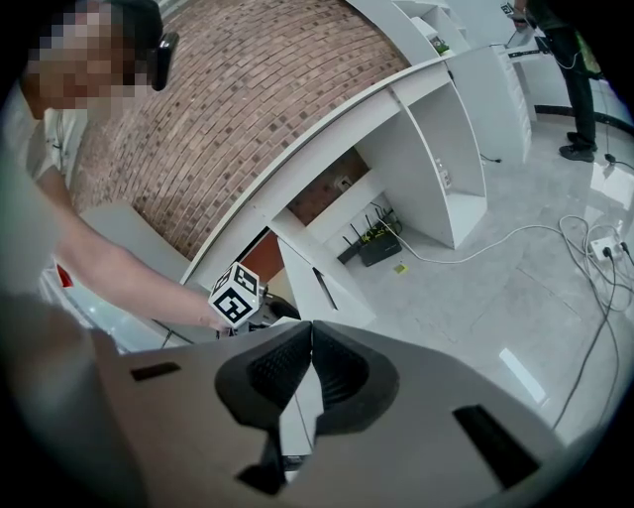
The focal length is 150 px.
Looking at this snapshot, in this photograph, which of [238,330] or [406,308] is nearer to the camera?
[238,330]

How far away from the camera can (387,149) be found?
1.749 feet

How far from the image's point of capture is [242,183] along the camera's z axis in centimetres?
81.2

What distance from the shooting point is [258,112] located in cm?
65.8

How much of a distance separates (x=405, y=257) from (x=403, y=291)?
0.213 m

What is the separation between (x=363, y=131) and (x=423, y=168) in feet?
0.949

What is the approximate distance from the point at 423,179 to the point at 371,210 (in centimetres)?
46.6

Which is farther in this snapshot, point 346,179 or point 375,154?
point 346,179

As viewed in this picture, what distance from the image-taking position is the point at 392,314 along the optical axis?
634 mm

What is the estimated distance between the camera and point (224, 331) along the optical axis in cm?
23.7

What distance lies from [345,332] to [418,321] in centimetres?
67.6

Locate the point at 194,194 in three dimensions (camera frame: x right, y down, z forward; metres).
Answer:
(-0.747, -0.331, 0.773)

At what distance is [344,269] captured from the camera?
0.951m

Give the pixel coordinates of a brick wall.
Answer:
(229, 90)

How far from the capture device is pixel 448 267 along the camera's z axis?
0.571 metres

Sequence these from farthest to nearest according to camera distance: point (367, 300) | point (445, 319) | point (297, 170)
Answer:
point (367, 300), point (445, 319), point (297, 170)

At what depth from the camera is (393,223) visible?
974 millimetres

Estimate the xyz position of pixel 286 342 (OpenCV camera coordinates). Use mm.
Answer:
(-15, 53, 75)
